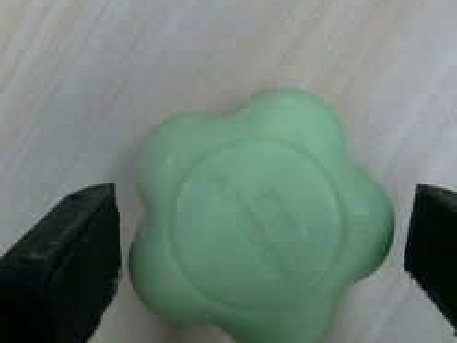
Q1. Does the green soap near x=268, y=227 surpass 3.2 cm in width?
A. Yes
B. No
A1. A.

